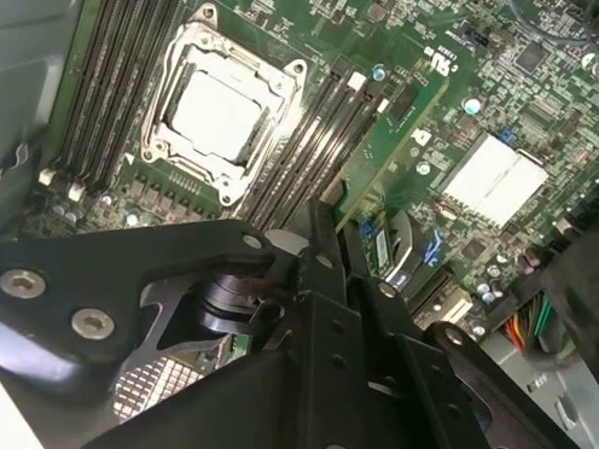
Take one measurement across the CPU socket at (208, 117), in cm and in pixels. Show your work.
Physical size ≈ 8.1 cm
Opposite edges: (179, 167), (249, 52)
Apparent size = √((249 − 179)² + (167 − 52)²) = 135 px
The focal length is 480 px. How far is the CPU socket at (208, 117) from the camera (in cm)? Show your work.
Distance = focal length × physical size / apparent size = 480 × 8.1 / 135 = 28.8 cm
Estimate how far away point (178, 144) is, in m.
0.287
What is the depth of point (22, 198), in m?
0.315
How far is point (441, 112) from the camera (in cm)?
26.8
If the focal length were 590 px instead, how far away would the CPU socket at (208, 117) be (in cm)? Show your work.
Distance = focal length × physical size / apparent size = 590 × 8.1 / 135 = 35.4 cm
